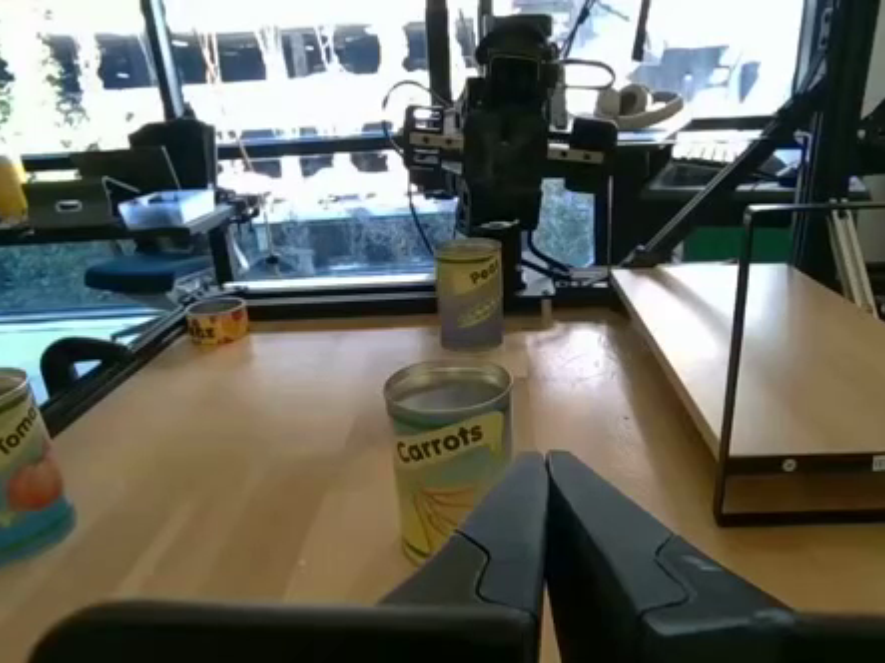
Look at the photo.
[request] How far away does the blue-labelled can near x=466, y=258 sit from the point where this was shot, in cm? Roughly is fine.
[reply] 61 cm
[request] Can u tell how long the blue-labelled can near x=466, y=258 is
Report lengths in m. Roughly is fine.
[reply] 0.11 m
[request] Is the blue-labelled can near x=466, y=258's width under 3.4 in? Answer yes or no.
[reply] yes
